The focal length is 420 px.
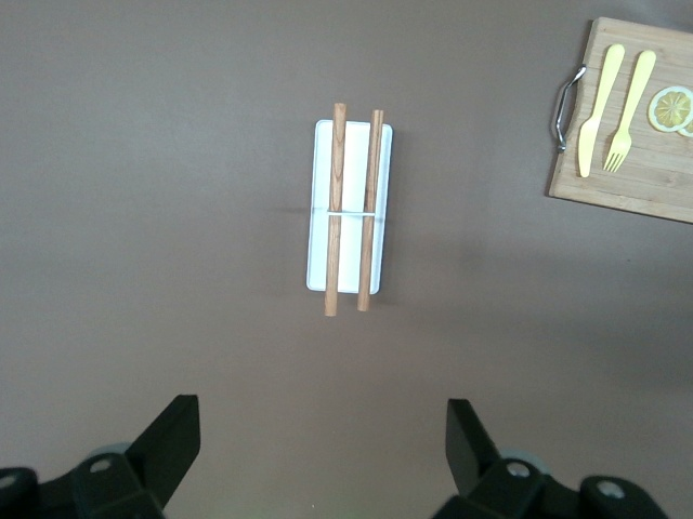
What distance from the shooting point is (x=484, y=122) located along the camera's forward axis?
1.914ft

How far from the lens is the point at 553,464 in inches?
26.45

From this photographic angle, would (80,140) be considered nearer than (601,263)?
Yes

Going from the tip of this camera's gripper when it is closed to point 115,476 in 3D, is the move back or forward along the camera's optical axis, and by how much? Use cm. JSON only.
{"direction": "back", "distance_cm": 6.3}

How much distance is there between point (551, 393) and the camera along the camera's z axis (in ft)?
2.138

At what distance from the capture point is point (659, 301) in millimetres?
629

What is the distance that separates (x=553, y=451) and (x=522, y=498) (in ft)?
2.260

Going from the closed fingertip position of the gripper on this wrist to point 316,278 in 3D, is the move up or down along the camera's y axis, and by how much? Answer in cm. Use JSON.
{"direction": "up", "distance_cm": 4.2}

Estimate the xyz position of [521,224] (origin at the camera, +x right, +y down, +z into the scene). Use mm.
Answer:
(249, -58, 608)

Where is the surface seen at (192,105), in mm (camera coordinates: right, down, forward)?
(-217, -219, 575)

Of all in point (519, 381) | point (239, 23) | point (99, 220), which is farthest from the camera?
point (519, 381)

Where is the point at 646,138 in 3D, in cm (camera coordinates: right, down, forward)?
(41.3, -17.5, 57.9)

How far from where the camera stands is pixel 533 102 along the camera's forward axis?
0.579m

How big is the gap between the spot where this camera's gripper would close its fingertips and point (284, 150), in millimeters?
484

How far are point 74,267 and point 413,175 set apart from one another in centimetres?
51.1

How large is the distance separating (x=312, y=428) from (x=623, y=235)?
552 millimetres

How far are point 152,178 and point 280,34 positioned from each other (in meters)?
0.268

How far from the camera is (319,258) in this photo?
0.599 metres

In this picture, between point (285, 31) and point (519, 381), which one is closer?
point (285, 31)

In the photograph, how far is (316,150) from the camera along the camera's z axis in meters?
0.578

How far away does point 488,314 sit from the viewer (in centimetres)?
62.9

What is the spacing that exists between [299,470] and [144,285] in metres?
0.377

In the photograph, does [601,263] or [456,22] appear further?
[601,263]

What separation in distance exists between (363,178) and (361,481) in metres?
0.479

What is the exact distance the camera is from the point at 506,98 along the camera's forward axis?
57.8cm

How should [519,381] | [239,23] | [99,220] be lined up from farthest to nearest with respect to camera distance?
1. [519,381]
2. [99,220]
3. [239,23]

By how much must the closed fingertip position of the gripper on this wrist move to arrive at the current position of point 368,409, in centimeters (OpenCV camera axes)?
(3.9, 16.4, 48.8)
